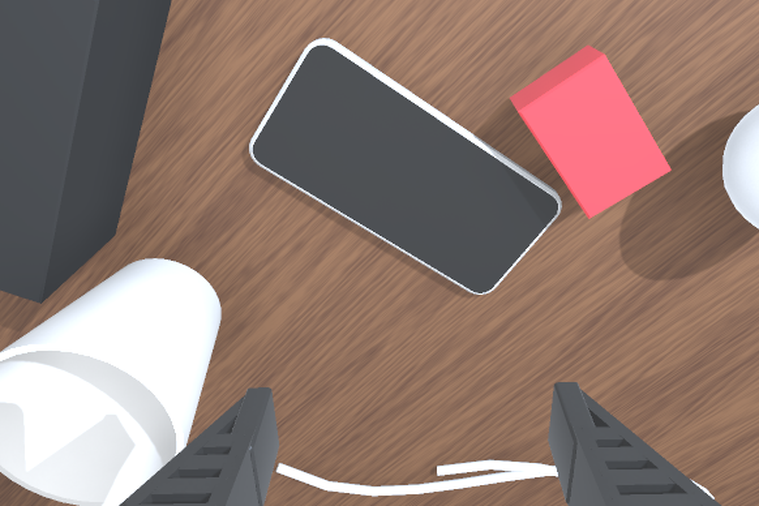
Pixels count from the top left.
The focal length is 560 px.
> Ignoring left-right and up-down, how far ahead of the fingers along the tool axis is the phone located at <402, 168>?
~5.8 in
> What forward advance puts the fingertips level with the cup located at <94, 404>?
~4.6 in
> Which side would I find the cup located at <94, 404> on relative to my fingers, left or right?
left
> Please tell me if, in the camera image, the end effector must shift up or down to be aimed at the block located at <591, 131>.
up
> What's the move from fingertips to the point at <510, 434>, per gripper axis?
right: 2.4 in, then down: 6.7 in, then forward: 6.1 in
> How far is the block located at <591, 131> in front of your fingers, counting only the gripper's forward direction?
~5.0 in
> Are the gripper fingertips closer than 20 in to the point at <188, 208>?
yep
